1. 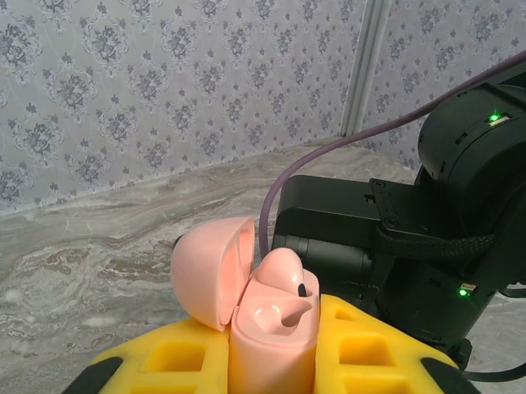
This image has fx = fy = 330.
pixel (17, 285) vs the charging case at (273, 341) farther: pixel (17, 285)
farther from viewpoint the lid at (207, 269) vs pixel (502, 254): pixel (502, 254)
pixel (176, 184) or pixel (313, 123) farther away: pixel (313, 123)
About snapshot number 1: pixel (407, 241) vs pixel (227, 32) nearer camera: pixel (407, 241)
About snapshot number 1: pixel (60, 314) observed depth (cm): 35
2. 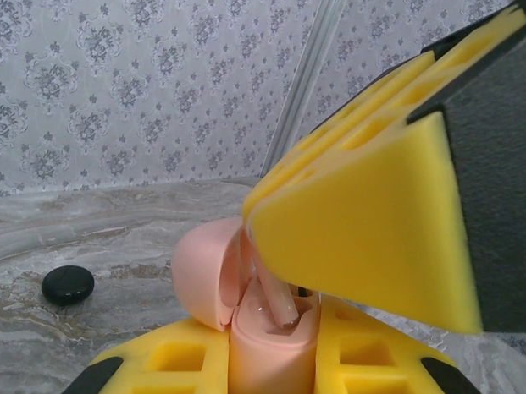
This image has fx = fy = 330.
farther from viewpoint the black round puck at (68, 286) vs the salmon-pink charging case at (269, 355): black round puck
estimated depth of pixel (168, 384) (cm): 6
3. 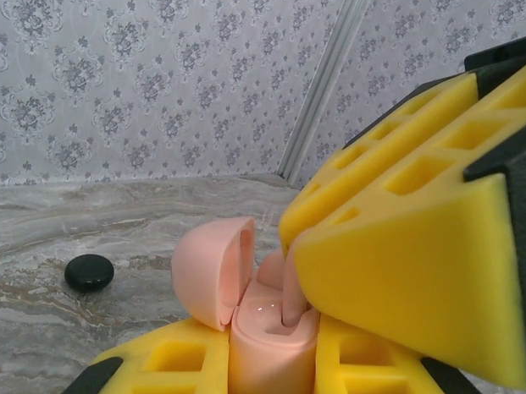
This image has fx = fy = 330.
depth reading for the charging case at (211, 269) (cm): 7
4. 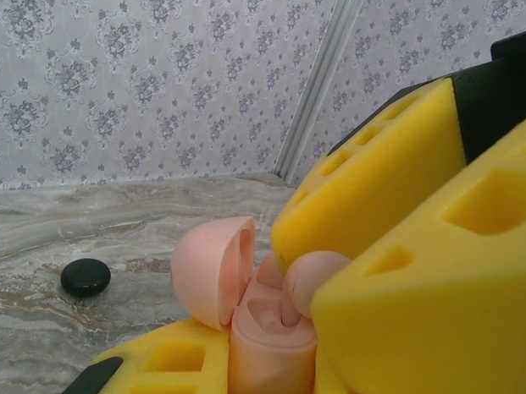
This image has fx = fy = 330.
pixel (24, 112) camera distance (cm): 44
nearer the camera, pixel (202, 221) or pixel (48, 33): pixel (48, 33)
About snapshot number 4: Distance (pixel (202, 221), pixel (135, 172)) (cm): 17
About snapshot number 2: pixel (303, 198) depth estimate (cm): 5
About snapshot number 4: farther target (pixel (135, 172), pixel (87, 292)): pixel (135, 172)
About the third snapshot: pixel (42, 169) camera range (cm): 50
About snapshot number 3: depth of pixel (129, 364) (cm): 6
